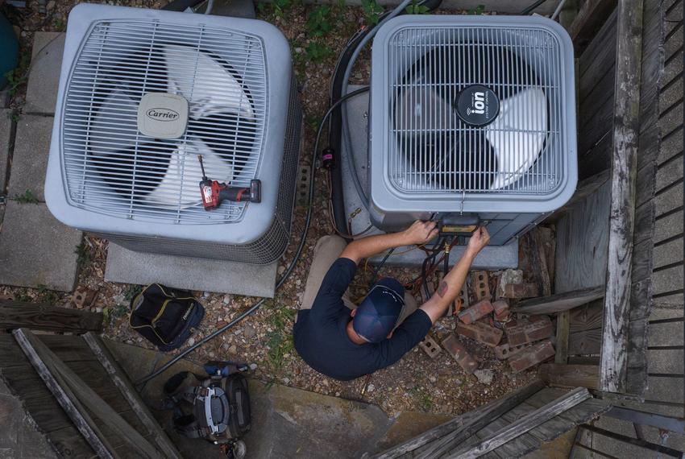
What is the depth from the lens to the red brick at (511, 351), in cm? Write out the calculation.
Edge pixels: (496, 357), (531, 344)
True size across the line of sight: about 25.2 cm
Apparent size = sqrt((531 - 496)^2 + (357 - 344)^2) = 37 px
Focal length: about 470 px
Depth = focal length * true size / apparent size = 470 * 25.2 / 37 = 320.1 cm
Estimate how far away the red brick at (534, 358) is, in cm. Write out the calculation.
Edge pixels: (509, 366), (553, 346)
True size across the line of sight: about 31.7 cm
Apparent size = sqrt((553 - 509)^2 + (366 - 346)^2) = 48 px
Depth = focal length * true size / apparent size = 470 * 31.7 / 48 = 310.4 cm
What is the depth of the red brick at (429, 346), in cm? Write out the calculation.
Edge pixels: (422, 340), (438, 355)
True size across the line of sight: about 14.4 cm
Apparent size = sqrt((438 - 422)^2 + (355 - 340)^2) = 22 px
Depth = focal length * true size / apparent size = 470 * 14.4 / 22 = 307.6 cm
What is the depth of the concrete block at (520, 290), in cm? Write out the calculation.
Edge pixels: (503, 291), (538, 291)
True size across the line of sight: about 22.0 cm
Apparent size = 538 - 503 = 35 px
Depth = focal length * true size / apparent size = 470 * 22.0 / 35 = 295.4 cm
